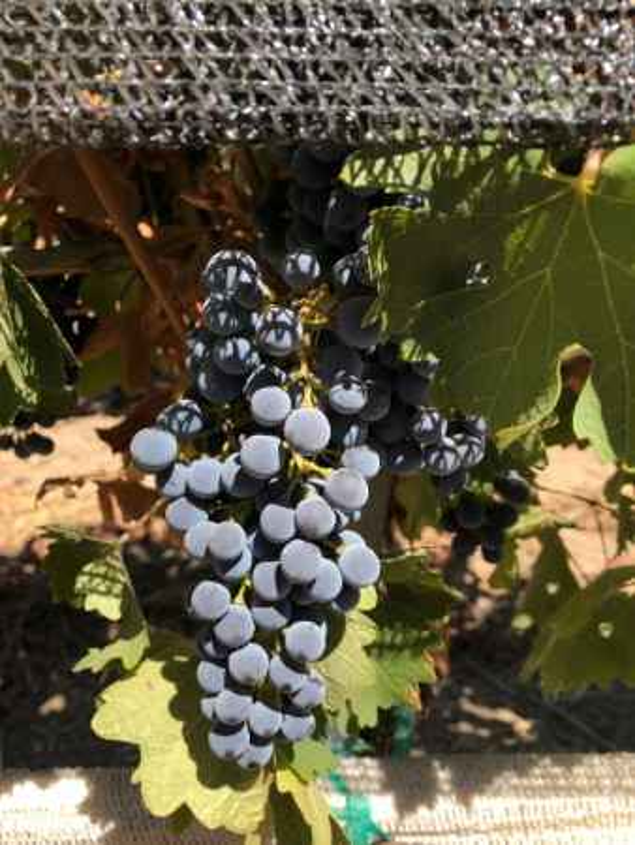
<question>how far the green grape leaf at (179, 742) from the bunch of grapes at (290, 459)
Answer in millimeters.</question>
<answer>around 107 millimeters</answer>
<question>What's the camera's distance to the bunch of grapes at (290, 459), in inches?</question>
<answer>around 11.6 inches</answer>
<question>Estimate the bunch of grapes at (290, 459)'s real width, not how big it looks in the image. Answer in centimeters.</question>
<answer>around 9.2 centimeters</answer>
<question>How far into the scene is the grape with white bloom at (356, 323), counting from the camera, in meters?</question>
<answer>around 0.293 meters</answer>
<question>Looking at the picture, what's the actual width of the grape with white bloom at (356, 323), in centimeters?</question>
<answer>around 1.4 centimeters</answer>
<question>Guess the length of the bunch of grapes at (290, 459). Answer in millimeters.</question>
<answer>around 168 millimeters</answer>
